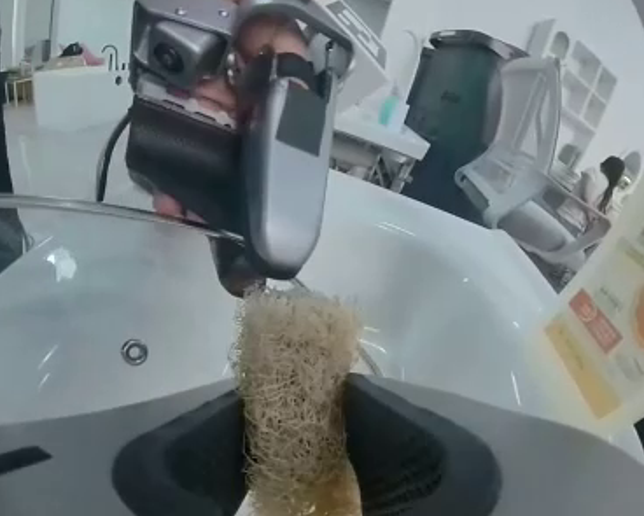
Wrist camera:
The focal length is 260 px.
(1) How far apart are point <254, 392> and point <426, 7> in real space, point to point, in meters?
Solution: about 2.163m
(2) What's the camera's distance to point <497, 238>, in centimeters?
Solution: about 31.2cm
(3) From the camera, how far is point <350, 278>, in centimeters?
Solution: about 26.8cm
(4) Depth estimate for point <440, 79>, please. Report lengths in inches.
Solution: about 44.9in
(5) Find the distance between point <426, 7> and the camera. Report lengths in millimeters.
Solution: about 1256mm
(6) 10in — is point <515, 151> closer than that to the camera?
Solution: no
